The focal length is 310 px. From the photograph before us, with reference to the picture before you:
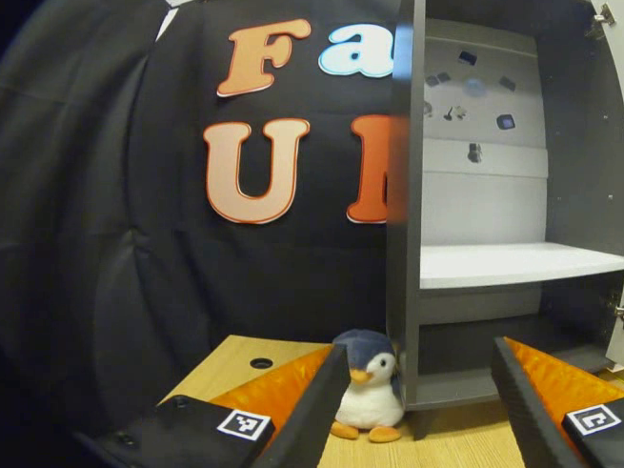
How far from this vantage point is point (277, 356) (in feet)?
2.581

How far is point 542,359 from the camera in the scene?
97mm

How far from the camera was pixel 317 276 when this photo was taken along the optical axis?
821 millimetres

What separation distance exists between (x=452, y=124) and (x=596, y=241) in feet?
1.248

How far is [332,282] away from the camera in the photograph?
818 mm

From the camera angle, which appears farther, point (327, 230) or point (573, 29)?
point (327, 230)

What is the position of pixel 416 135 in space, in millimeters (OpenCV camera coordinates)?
(110, -122, 300)

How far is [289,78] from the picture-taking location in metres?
0.765

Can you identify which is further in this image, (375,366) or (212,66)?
(212,66)

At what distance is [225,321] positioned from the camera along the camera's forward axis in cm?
90.2

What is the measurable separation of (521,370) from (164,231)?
947mm

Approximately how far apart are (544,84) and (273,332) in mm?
1029

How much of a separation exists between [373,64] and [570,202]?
2.182 feet

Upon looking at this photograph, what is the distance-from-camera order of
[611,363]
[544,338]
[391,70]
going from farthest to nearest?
[391,70]
[544,338]
[611,363]

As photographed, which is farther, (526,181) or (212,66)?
(212,66)

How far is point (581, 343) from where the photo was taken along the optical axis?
14.60 inches

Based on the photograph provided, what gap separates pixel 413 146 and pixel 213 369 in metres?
0.750

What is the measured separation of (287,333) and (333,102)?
2.457ft

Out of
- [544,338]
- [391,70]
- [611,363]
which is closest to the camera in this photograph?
[611,363]

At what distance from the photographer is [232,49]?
0.773 metres

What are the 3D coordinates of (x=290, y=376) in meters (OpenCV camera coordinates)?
(-0.015, 0.070, 0.121)

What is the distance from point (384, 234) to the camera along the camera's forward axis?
775 millimetres

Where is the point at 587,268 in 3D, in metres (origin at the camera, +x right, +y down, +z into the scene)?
(0.354, 0.065, 0.279)
